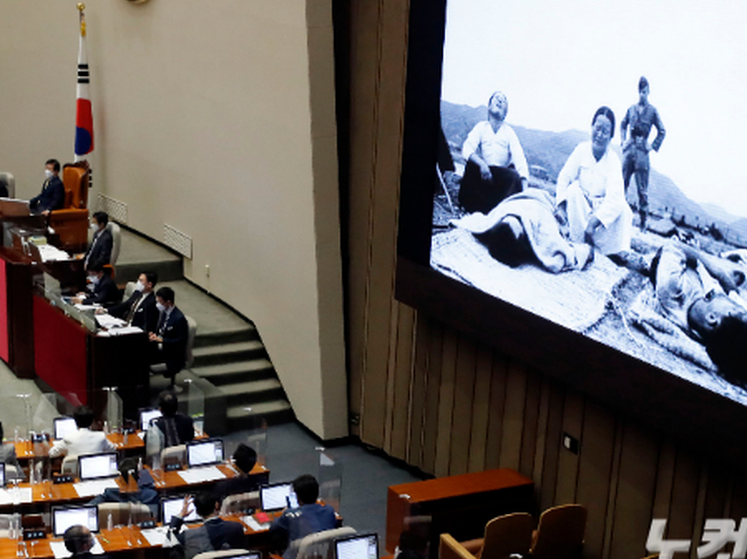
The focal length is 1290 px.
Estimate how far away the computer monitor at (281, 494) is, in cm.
870.3
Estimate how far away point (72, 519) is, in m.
8.203
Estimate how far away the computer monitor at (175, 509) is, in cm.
841.4
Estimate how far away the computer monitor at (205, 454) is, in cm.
944.5
